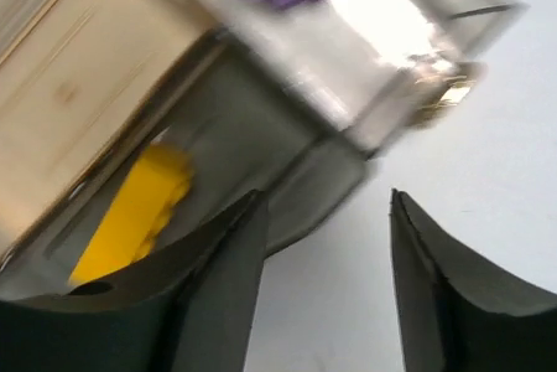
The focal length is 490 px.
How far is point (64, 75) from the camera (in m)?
0.229
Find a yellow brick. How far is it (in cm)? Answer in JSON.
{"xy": [135, 211], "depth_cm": 20.2}
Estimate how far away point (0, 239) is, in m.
0.240
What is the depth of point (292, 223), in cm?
21.0
